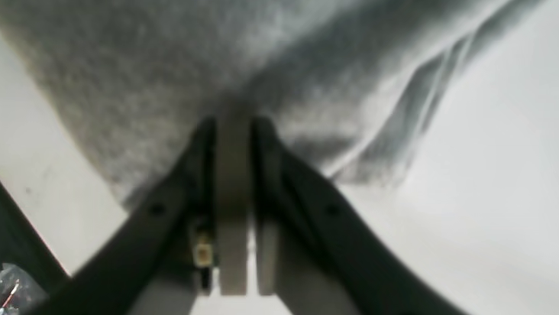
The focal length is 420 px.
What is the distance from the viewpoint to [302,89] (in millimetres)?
129

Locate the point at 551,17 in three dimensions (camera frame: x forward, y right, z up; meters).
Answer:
(0.119, 0.072, 0.037)

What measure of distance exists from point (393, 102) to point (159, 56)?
0.246 ft

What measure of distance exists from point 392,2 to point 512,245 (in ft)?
0.249

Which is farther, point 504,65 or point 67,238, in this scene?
point 67,238

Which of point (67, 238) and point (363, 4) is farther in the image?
point (67, 238)

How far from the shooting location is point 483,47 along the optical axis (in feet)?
0.406

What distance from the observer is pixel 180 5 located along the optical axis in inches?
5.15

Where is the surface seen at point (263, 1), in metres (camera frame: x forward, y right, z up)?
(0.128, -0.005, 0.047)

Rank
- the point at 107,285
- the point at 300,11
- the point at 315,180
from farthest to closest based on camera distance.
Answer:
the point at 300,11 > the point at 315,180 > the point at 107,285

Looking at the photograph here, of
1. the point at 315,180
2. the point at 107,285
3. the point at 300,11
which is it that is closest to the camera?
the point at 107,285

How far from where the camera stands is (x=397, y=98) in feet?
0.419

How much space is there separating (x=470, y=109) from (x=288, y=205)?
6.8 cm

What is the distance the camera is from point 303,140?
0.416 feet

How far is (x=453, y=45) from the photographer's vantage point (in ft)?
0.409

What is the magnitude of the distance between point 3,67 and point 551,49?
0.216 m

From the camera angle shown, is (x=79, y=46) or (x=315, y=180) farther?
(x=79, y=46)

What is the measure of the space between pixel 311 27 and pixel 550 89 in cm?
6.7

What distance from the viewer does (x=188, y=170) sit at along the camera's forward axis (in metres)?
0.095

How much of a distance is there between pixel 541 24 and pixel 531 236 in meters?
0.058

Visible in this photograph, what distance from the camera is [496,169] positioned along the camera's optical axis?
12.2 cm

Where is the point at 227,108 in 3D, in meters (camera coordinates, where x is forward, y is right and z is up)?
(0.136, -0.017, 0.016)

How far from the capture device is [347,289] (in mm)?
64
